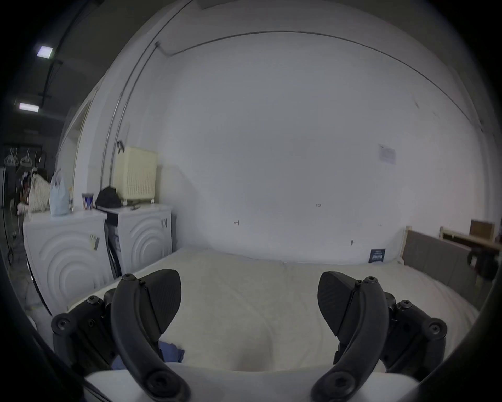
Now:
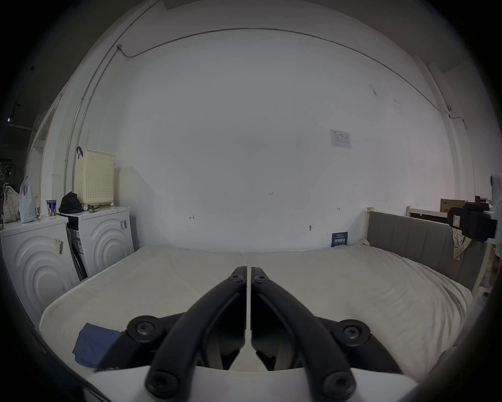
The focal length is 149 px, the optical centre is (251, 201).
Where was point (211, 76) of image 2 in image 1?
[258, 80]
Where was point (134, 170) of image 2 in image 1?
[178, 170]
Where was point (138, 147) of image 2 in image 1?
[183, 147]
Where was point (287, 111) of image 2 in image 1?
[337, 122]
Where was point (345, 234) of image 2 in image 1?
[383, 251]
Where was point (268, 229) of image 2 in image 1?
[311, 241]
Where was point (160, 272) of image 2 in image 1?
[204, 277]
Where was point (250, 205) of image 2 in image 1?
[297, 215]
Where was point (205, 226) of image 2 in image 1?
[249, 232]
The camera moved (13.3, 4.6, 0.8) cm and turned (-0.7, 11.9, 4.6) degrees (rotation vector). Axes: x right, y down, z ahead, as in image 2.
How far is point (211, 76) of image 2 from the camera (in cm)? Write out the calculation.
Same point in image 1: (258, 80)
Lens distortion: too large to triangulate
Estimated depth: about 108.1 cm
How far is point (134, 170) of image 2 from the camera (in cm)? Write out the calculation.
Same point in image 1: (178, 170)
Lens distortion: too large to triangulate
Estimated depth: about 113.8 cm
